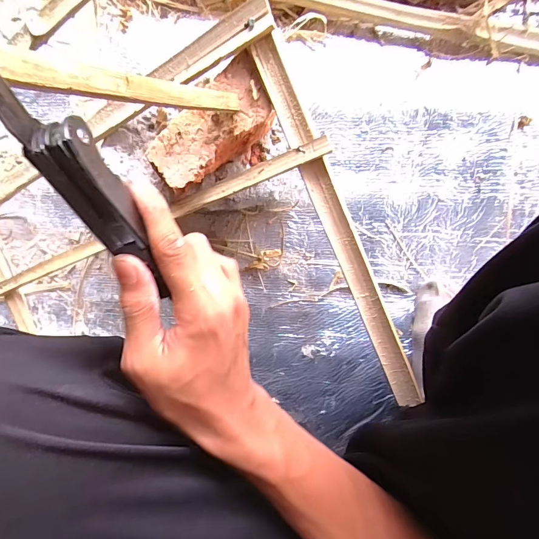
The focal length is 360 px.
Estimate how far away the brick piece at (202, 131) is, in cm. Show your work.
Endpoints: (163, 181), (261, 84)
Physical size ≈ 13.8 cm
Apparent size = sqrt((261 - 163)^2 + (181 - 84)^2) = 138 px
Depth = focal length * physical size / apparent size = 360 * 13.8 / 138 = 36.0 cm
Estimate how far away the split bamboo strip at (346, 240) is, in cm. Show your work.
Endpoints: (260, 37), (410, 404)
Physical size ≈ 37.2 cm
Apparent size = sqrt((410 - 260)^2 + (404 - 37)^2) = 396 px
Depth = focal length * physical size / apparent size = 360 * 37.2 / 396 = 33.8 cm
